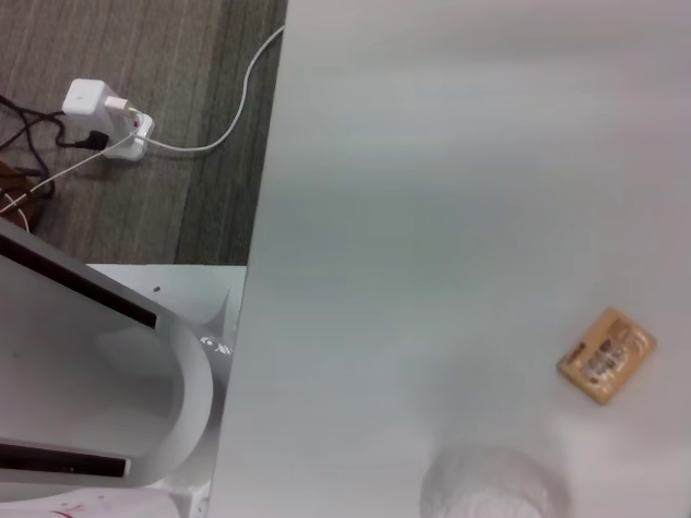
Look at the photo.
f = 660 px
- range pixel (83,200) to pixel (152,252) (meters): 0.2
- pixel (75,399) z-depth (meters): 0.6
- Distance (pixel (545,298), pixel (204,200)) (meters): 1.1
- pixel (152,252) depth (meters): 1.3
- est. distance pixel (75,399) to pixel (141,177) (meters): 0.8
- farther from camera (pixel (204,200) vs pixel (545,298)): pixel (204,200)
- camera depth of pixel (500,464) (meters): 0.3
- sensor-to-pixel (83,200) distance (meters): 1.3
